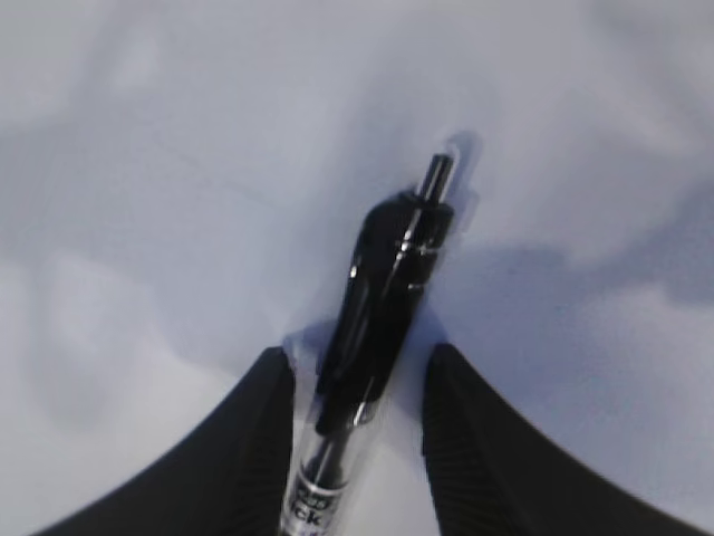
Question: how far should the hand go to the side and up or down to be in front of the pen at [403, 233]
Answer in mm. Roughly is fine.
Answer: Right: 9 mm, up: 35 mm

